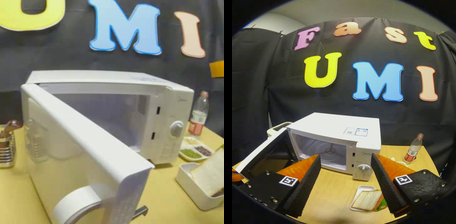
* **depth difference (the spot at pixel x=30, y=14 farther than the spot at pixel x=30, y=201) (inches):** 12.5
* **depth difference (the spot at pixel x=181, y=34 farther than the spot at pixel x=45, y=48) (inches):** 8.7
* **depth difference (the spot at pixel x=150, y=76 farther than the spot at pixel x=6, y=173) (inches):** 8.6
